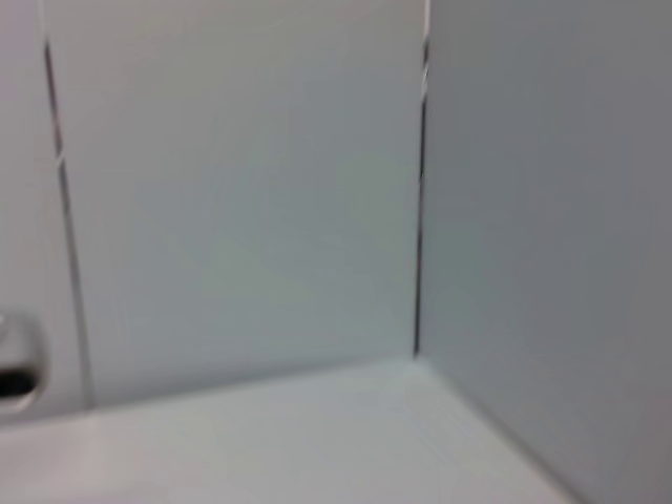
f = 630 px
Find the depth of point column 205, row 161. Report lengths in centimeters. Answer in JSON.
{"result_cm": 70.4}
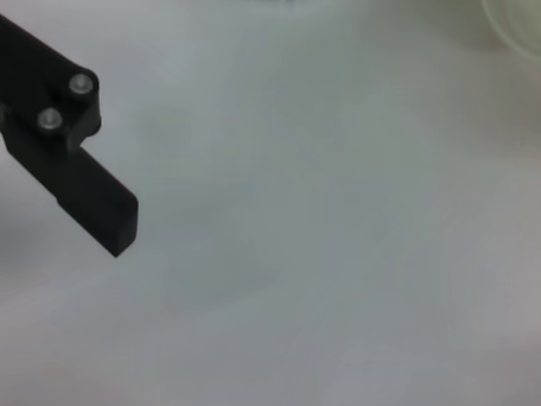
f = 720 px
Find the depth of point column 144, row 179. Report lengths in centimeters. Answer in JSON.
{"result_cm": 24.4}
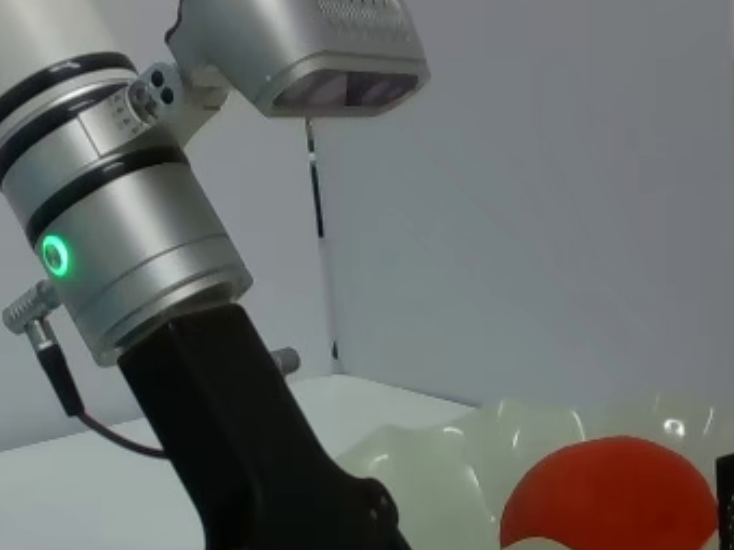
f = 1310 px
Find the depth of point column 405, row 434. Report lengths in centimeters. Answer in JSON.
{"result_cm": 63.1}
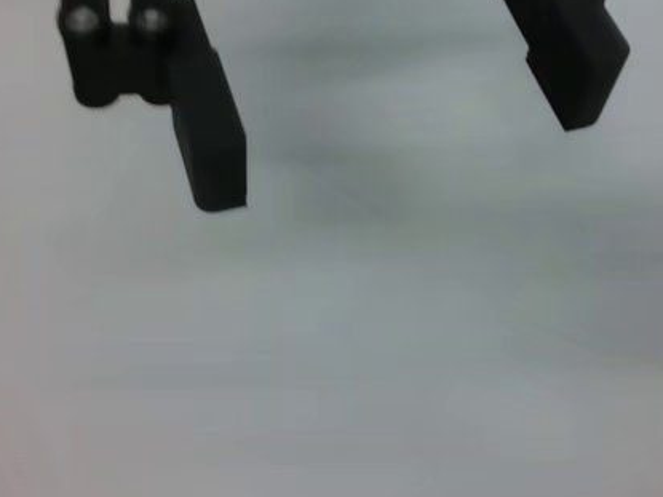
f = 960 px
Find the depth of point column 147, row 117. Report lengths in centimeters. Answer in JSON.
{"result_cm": 31.2}
